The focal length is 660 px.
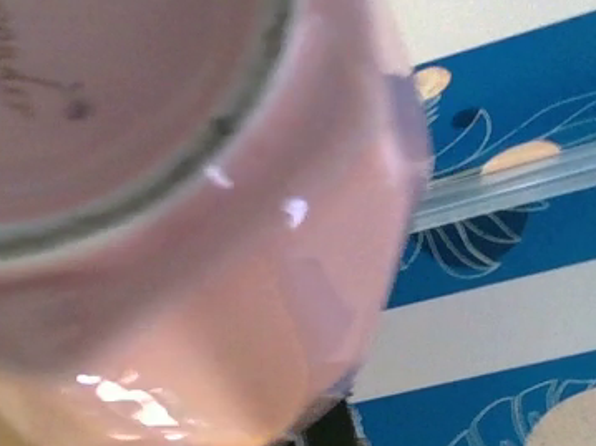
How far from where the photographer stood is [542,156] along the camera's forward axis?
2.946ft

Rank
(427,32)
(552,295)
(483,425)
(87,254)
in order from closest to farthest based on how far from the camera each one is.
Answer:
(87,254) → (427,32) → (483,425) → (552,295)

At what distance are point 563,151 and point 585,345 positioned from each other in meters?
0.251

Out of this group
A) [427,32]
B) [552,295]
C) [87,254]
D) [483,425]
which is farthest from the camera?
[552,295]

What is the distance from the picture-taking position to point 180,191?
0.048m

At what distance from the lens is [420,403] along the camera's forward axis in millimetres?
816

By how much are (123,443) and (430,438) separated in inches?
31.31

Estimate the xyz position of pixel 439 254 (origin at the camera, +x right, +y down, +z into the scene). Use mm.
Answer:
(185, 44, 901)

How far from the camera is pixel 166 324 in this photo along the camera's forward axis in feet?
0.160

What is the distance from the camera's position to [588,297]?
2.774 feet

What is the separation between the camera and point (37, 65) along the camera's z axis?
0.166 feet

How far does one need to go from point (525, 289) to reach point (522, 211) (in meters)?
0.108

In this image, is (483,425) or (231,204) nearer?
(231,204)

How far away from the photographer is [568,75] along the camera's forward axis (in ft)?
2.497

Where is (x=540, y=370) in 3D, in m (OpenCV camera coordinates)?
(0.290, 0.180, 0.815)

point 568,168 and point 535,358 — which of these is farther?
point 568,168

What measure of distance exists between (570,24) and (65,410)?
730 millimetres

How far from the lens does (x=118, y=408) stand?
0.052 meters

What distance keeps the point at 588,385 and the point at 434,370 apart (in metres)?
0.174

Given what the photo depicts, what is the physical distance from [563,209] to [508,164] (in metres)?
0.091

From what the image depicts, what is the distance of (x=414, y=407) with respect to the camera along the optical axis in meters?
0.815

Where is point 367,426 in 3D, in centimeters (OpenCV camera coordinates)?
(8.6, 25.4, 81.0)

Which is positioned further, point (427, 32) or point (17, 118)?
point (427, 32)
